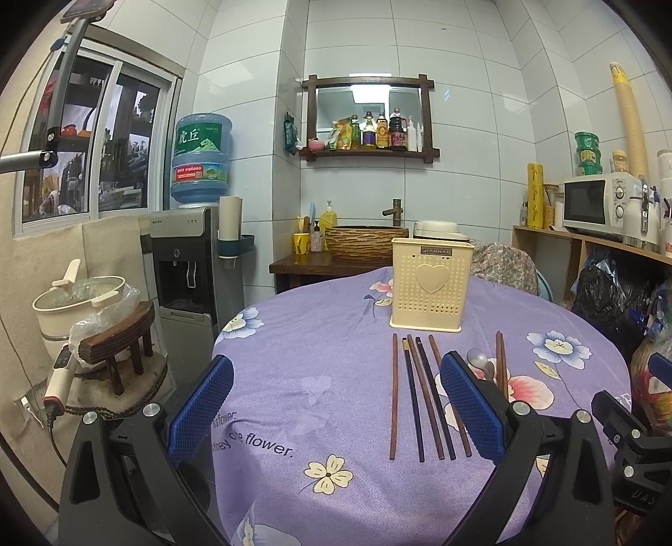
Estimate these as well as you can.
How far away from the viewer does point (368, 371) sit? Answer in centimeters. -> It's 32 centimeters away.
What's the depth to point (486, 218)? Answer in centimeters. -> It's roughly 128 centimeters from the lens.
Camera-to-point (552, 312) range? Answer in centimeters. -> I'd say 45 centimeters.
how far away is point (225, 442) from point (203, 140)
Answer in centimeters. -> Roughly 102 centimeters in a straight line.
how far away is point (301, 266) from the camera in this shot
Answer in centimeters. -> Somewhere near 103 centimeters.
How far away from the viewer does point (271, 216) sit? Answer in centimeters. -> Close to 106 centimeters.
